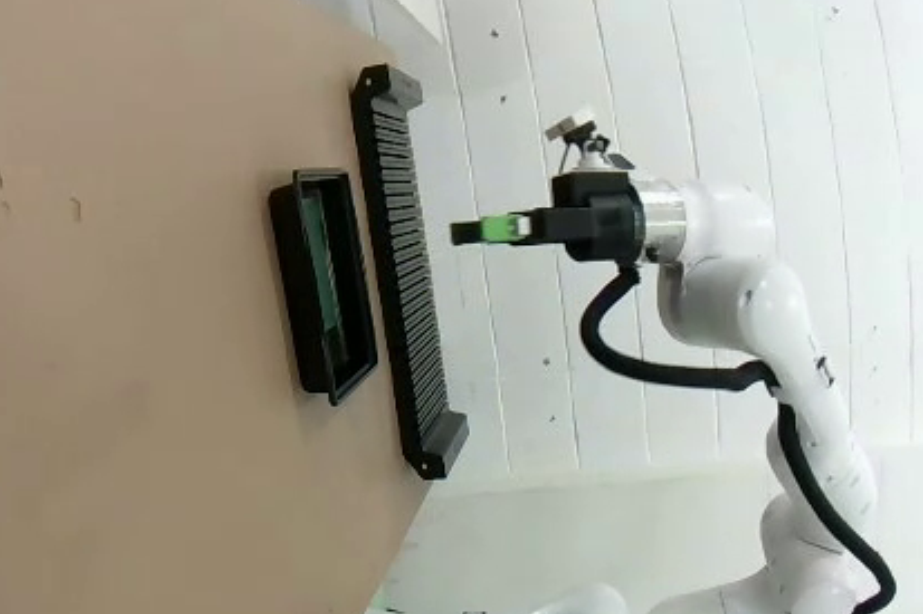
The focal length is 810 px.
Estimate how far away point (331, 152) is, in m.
0.765
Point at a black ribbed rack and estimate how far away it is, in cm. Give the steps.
Position in the image: (387, 92)
Edge pixels: (381, 65), (438, 478)
Apparent size = sqrt((438 - 381)^2 + (478 - 65)^2) = 417 px
Real size ≈ 47.6 cm
Distance = focal length * real size / apparent size = 810 * 47.6 / 417 = 92.5 cm
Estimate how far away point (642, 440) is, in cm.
205.8
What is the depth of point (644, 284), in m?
1.957
